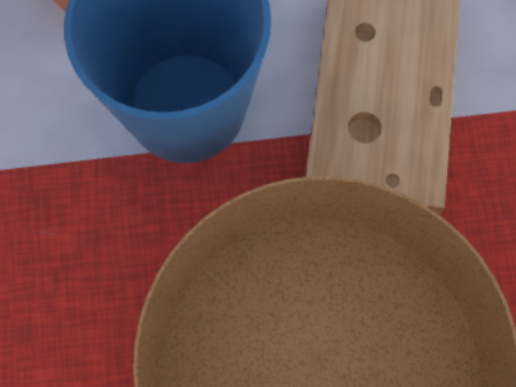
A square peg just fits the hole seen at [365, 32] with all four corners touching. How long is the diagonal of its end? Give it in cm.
1
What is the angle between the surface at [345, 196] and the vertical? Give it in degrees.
2
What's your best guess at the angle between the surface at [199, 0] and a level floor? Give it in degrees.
82
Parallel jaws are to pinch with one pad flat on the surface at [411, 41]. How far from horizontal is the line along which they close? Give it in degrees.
90
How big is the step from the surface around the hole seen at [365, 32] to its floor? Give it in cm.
1
